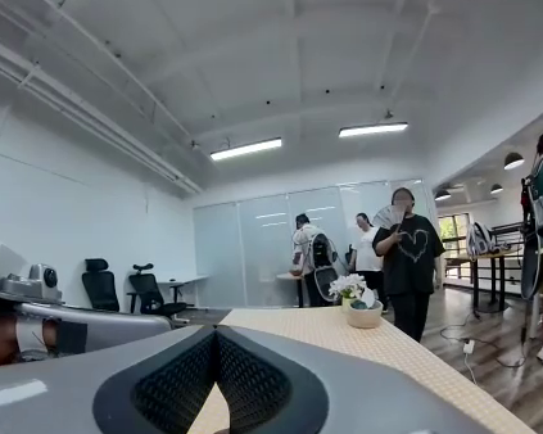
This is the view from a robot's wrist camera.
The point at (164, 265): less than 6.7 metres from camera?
yes

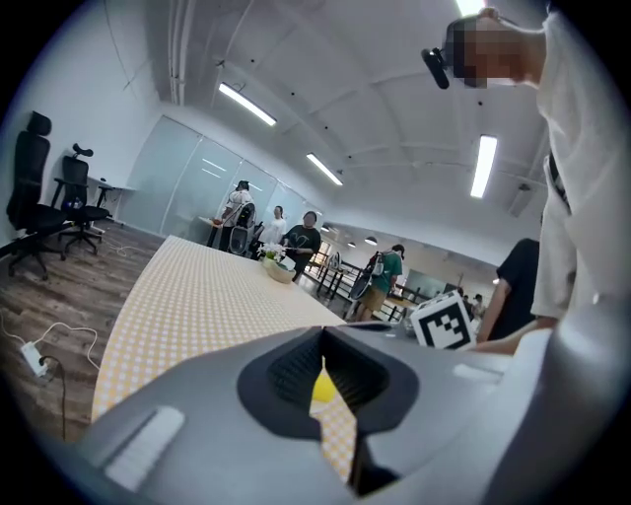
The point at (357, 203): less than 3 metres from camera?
no

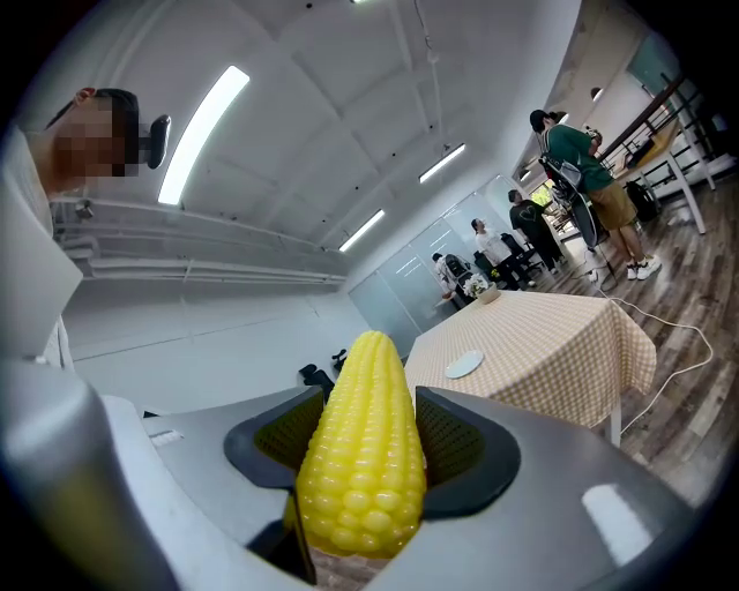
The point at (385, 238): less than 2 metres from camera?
no

